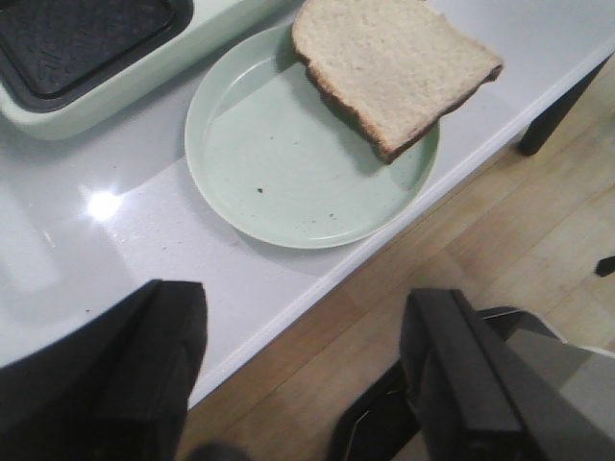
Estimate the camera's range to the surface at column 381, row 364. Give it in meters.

1.036 meters.

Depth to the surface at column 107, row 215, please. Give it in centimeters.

34.5 centimeters.

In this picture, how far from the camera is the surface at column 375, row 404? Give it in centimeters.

96.2 centimeters.

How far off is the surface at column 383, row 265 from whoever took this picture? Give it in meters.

1.113 meters.

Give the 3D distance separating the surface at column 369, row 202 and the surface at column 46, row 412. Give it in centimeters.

28.8 centimeters.

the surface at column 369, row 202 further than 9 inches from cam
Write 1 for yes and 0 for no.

1

